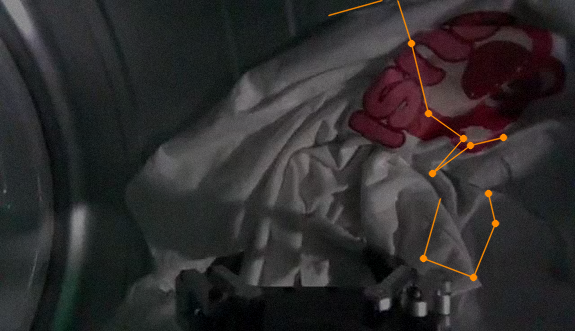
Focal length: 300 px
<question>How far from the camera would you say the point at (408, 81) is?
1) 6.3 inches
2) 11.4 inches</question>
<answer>1</answer>
